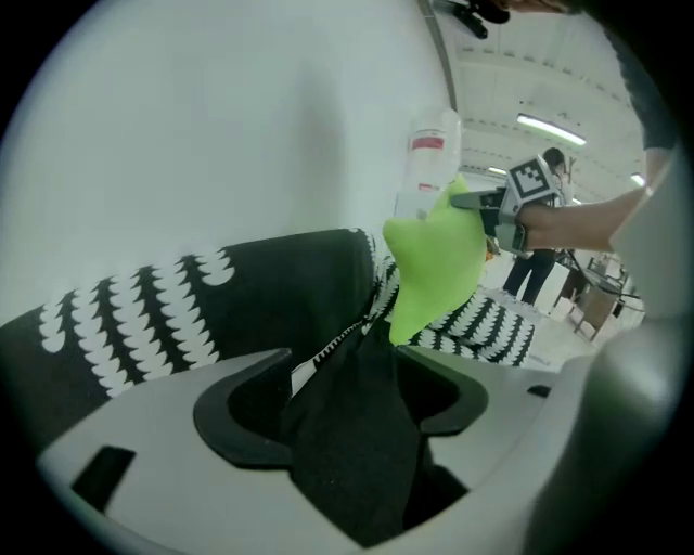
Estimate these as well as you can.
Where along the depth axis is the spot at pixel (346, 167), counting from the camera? about 18.4 inches
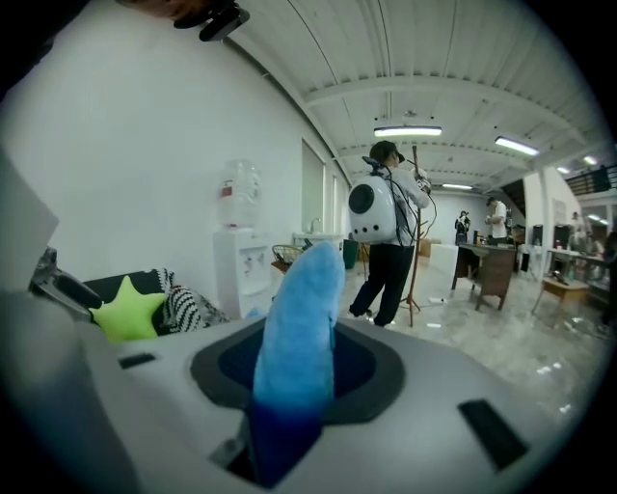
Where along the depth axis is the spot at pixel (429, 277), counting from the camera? about 90.4 inches
